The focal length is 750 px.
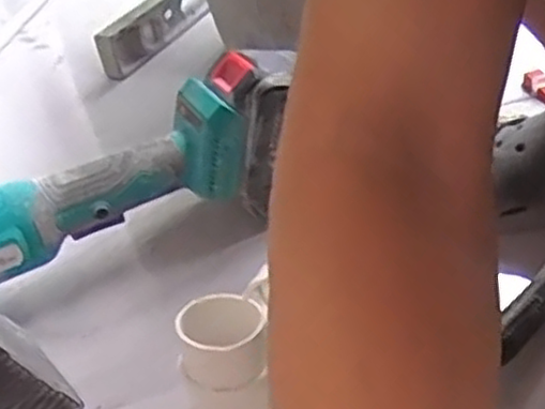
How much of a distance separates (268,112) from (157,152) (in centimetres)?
8.6

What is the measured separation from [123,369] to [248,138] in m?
0.186

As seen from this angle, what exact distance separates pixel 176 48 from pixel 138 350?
0.496 m

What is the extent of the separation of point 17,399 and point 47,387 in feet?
0.050

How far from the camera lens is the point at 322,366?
0.248m

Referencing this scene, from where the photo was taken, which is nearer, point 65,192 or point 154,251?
point 65,192

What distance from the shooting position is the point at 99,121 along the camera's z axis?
2.693ft

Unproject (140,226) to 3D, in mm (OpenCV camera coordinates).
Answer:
(-106, 19, 627)

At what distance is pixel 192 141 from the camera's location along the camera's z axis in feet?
1.847

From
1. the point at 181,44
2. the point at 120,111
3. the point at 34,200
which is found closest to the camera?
the point at 34,200

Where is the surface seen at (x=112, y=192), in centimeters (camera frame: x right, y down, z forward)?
(-11.2, -0.8, 55.1)

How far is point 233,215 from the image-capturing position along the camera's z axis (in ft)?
2.076

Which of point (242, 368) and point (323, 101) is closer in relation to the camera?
point (323, 101)

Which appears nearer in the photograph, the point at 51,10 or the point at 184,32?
the point at 184,32

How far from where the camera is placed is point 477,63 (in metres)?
0.254

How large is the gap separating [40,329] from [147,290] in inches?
3.04

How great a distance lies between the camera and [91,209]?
54.9cm

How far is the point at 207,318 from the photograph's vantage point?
0.437 m

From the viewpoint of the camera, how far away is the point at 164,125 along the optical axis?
2.988ft

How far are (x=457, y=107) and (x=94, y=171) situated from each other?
0.346m

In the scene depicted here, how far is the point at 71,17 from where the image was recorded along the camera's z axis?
107.4 centimetres

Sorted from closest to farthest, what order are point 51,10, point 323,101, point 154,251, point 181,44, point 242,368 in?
point 323,101
point 242,368
point 154,251
point 181,44
point 51,10

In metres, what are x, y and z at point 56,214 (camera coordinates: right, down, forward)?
(-0.146, 0.008, 0.535)
